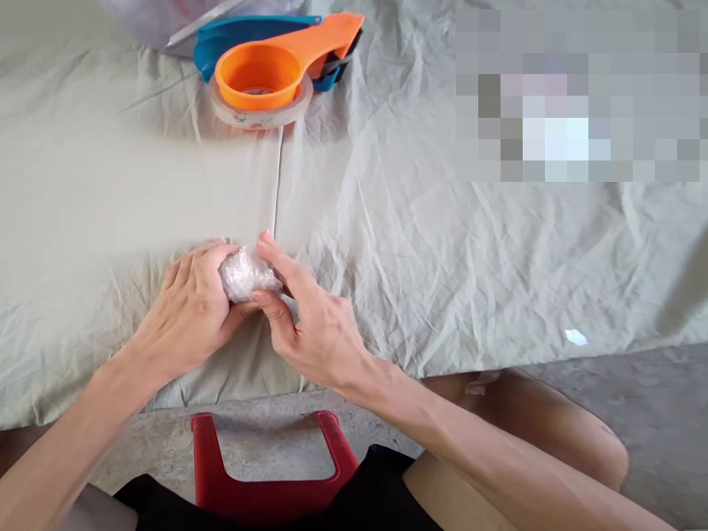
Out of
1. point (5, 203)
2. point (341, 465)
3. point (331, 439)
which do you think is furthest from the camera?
point (331, 439)

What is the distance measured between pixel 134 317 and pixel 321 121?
0.340 m

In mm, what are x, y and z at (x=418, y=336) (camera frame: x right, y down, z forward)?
(57, 92, 319)

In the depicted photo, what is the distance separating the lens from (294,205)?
11.22 inches

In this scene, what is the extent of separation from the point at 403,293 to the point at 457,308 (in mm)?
56

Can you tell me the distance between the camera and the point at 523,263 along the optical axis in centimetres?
38.1

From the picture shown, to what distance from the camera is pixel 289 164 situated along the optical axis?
0.954 ft

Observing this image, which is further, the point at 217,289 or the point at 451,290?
the point at 451,290

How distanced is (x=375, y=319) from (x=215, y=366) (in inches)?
6.63

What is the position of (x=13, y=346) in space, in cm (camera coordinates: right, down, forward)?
(-29.8, 10.2, 14.4)

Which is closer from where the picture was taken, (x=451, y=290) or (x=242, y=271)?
(x=242, y=271)

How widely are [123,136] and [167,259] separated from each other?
186mm

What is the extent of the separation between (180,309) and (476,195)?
13.48 inches

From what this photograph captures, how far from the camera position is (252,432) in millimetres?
656

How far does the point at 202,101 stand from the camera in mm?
263

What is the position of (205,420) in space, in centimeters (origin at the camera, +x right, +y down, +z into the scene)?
(-34.1, 52.5, 58.8)

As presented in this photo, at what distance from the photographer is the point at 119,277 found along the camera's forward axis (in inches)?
7.76

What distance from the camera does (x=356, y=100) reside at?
1.101 feet

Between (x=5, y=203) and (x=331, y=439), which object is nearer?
(x=5, y=203)

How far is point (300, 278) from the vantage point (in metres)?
0.197

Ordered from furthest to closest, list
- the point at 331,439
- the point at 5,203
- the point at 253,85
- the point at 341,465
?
1. the point at 331,439
2. the point at 341,465
3. the point at 253,85
4. the point at 5,203

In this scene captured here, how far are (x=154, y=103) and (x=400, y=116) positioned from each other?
0.894 ft

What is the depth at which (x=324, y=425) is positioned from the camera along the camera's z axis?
67.1 cm
